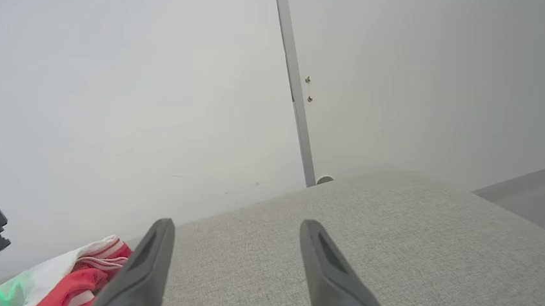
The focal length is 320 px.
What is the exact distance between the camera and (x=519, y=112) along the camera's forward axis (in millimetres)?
805

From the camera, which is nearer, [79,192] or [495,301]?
[495,301]

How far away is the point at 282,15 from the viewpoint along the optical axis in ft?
1.908

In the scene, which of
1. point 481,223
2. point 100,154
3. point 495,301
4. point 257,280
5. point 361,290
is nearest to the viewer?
point 361,290

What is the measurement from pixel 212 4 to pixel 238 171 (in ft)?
0.949

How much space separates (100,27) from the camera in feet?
1.658

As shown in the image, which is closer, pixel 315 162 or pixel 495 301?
pixel 495 301

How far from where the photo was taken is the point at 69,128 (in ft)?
1.721

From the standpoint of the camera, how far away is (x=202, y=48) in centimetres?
55.4

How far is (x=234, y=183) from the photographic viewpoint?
0.629 meters

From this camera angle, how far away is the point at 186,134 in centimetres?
58.1

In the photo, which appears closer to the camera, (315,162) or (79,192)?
(79,192)

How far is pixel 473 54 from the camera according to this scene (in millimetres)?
735

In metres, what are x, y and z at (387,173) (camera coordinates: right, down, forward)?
(0.173, 0.032, 0.503)

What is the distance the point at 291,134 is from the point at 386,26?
0.907ft

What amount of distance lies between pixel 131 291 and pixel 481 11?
2.766 feet

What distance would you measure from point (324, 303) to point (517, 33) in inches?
34.47

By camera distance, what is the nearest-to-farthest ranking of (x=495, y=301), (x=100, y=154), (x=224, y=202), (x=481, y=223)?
(x=495, y=301), (x=481, y=223), (x=100, y=154), (x=224, y=202)

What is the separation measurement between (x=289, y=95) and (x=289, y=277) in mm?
393

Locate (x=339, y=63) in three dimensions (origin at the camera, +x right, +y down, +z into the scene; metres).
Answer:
(0.129, -0.173, 0.672)

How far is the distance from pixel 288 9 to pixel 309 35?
0.203 feet

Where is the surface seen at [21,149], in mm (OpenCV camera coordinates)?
(-437, -10, 509)

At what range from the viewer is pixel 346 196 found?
433mm
